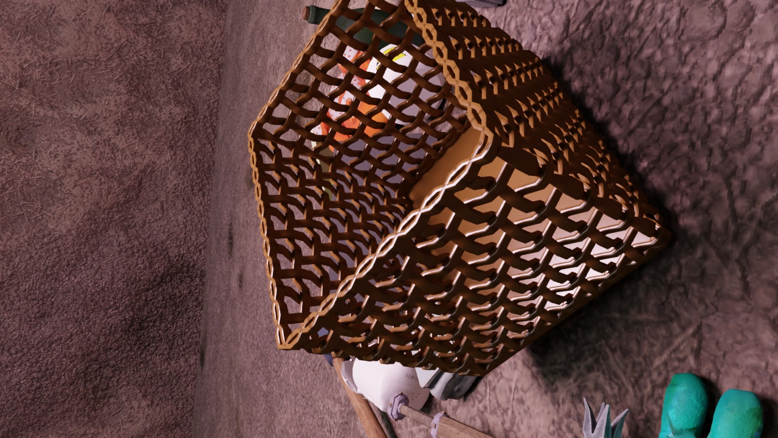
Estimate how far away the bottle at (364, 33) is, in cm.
76.7
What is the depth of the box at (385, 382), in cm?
75.9
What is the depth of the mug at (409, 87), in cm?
72.9
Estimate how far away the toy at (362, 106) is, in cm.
87.1
